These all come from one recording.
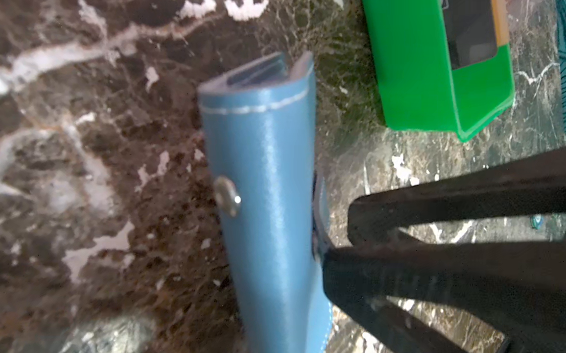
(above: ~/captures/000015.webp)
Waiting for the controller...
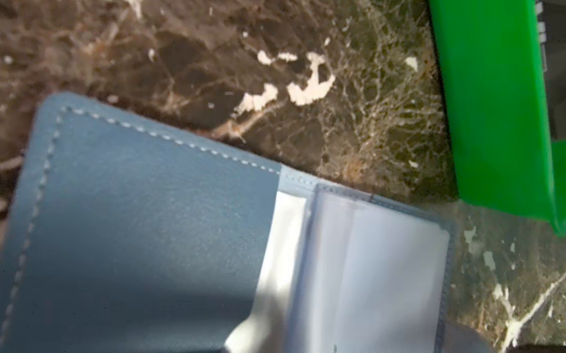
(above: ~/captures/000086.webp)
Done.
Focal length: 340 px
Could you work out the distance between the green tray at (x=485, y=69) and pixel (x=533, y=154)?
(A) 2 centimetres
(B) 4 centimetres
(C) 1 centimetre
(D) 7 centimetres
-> (B) 4 centimetres
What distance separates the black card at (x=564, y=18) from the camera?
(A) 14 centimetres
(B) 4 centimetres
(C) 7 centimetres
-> (A) 14 centimetres
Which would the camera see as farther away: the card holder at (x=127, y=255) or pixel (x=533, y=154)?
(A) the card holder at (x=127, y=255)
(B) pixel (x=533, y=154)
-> (B) pixel (x=533, y=154)
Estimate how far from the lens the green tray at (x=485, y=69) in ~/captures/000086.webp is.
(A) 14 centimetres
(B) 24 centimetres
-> (A) 14 centimetres
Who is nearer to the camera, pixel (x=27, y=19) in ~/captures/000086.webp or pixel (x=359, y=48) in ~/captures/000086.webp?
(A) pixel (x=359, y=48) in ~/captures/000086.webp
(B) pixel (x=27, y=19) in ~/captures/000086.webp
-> (B) pixel (x=27, y=19) in ~/captures/000086.webp
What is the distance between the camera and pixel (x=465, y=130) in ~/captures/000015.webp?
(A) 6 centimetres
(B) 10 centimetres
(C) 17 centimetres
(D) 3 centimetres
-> (C) 17 centimetres
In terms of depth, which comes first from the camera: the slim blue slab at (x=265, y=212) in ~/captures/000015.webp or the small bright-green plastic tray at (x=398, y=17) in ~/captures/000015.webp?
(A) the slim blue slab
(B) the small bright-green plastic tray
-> (A) the slim blue slab
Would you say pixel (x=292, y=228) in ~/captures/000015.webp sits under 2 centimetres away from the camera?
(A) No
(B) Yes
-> (A) No
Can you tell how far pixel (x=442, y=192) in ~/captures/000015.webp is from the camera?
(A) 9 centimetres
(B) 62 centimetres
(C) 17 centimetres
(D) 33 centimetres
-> (A) 9 centimetres
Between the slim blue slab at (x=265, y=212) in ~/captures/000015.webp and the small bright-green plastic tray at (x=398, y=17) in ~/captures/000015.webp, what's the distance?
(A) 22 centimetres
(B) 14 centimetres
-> (B) 14 centimetres
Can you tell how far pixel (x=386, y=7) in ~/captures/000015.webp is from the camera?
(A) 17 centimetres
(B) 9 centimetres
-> (A) 17 centimetres
